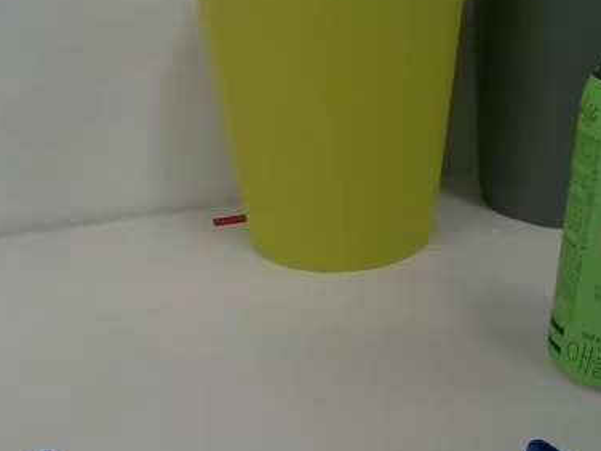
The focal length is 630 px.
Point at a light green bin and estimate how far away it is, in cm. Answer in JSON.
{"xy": [336, 90], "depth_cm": 40.5}
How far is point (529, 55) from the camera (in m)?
0.463
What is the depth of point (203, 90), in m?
0.569
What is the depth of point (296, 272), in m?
0.489
